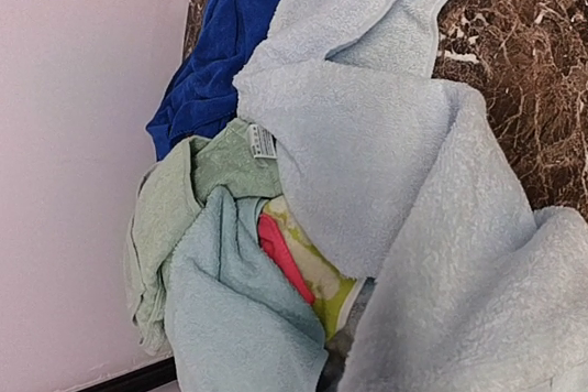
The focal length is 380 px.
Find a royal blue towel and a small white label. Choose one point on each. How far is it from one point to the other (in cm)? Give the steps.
Royal blue towel: at (200, 98), depth ≈ 38.3 cm
Small white label: at (262, 140), depth ≈ 28.1 cm
Difference in the image plane ≈ 12.5 cm
Depth difference = 38.3 - 28.1 = 10.2 cm
Straight-line distance = √(difference in the image plane² + depth difference²) = √(12.5² + 10.2²) = 16.1 cm
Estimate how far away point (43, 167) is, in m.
0.370
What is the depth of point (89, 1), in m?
0.346
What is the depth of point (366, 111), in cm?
24.4
